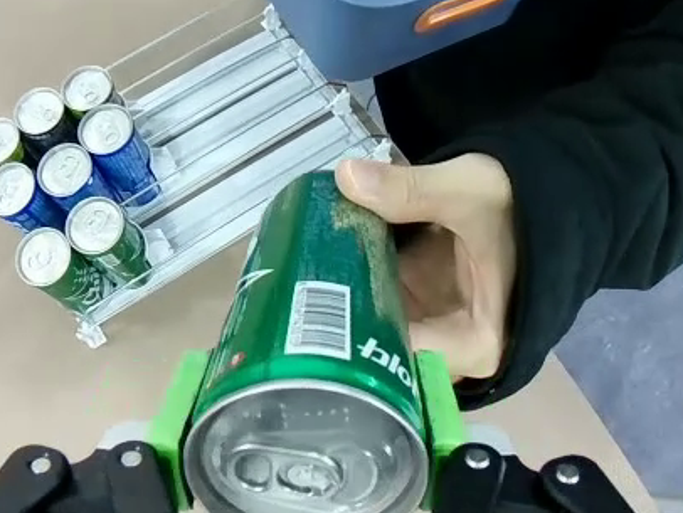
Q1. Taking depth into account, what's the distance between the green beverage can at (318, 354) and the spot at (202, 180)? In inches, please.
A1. 22.2 in

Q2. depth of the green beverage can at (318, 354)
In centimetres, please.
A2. 10.8 cm

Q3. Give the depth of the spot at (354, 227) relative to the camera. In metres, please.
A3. 0.169 m

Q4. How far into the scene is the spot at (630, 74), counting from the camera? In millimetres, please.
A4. 355 mm

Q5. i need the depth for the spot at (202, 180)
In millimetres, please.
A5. 642 mm

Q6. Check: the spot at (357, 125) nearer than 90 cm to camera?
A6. yes

